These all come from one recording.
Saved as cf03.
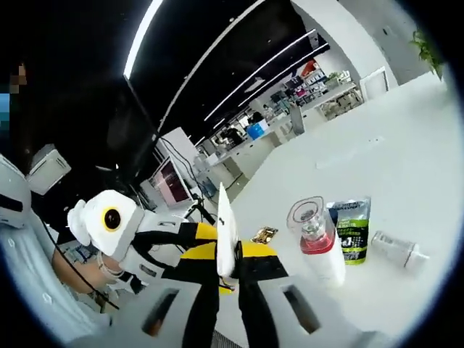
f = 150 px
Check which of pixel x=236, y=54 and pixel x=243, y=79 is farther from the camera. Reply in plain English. Pixel x=243, y=79.
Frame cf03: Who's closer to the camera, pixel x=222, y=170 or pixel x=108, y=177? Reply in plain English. It's pixel x=108, y=177.
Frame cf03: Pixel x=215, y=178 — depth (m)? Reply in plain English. Depth: 4.06 m.
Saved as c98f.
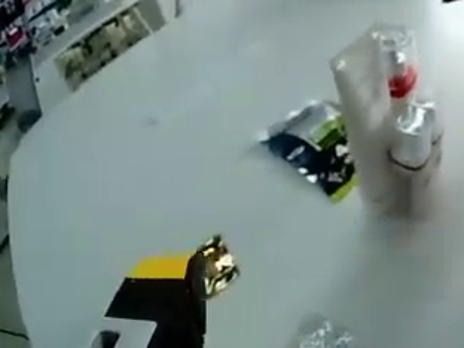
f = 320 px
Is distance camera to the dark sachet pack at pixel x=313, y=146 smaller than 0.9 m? yes
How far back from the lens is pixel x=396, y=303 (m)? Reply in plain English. 0.23 m.
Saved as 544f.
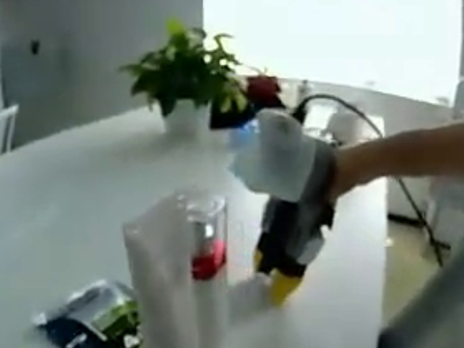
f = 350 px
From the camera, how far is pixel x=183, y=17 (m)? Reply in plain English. About 2.28 m from the camera.
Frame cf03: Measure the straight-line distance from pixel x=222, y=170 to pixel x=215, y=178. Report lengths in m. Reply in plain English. ~0.27 m
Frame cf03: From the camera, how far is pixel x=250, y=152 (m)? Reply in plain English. 3.03 m or so.
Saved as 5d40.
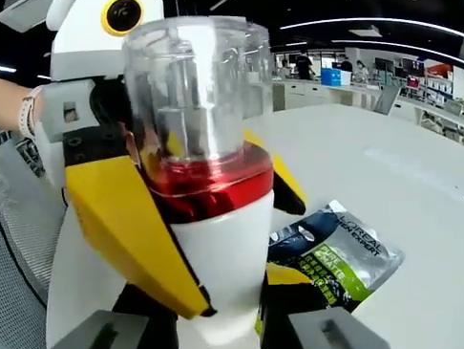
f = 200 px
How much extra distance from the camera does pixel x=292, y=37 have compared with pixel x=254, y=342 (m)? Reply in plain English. 4.25 m farther.
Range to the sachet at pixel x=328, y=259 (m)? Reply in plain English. The camera is 0.16 m from the sachet at pixel x=328, y=259.
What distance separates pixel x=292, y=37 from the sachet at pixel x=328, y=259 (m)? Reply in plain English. About 5.86 m, straight-line.
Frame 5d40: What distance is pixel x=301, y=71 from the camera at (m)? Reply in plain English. Maybe 4.09 m.
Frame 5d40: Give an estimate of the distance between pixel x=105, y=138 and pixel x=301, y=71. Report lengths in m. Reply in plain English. 4.98 m
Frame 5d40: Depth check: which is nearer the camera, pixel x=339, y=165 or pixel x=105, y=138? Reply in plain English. Pixel x=105, y=138 is closer.
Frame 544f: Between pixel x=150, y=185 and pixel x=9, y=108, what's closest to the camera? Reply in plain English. Pixel x=150, y=185 is the nearer one.
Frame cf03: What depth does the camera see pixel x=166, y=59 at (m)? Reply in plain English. It's 1.90 m away.
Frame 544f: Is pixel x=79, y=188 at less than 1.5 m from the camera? yes
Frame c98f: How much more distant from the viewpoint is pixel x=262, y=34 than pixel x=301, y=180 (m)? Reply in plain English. It's 0.32 m farther away.
